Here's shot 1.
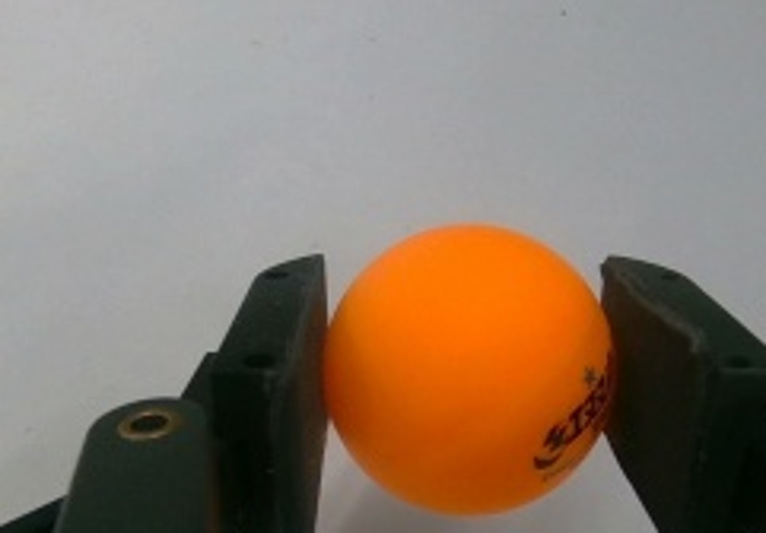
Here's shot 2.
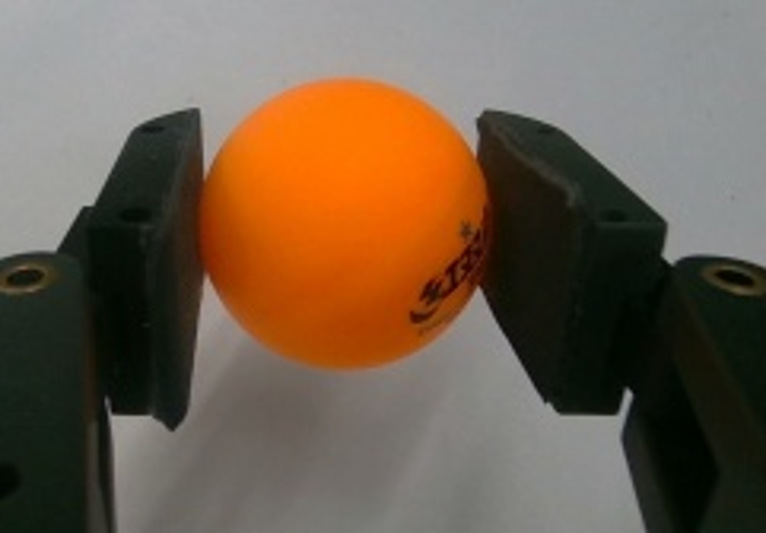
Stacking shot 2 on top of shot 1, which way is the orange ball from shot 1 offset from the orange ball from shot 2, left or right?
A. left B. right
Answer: B
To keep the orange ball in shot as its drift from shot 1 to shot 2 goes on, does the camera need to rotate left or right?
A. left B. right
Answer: A
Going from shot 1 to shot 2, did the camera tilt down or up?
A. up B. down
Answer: B
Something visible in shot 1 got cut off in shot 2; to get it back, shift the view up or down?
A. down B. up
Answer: B
